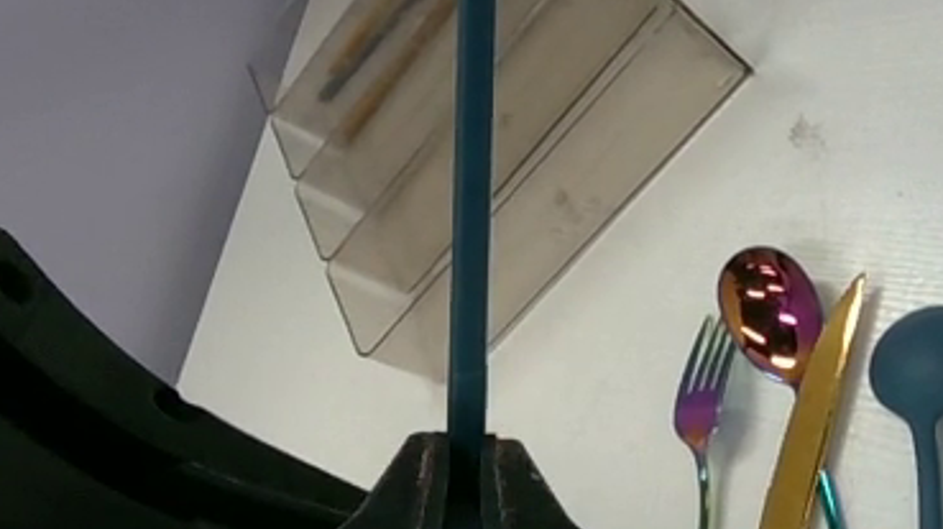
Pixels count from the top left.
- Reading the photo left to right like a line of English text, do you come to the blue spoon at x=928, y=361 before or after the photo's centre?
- after
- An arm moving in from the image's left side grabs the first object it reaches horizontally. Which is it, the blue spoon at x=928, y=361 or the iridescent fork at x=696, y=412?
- the iridescent fork
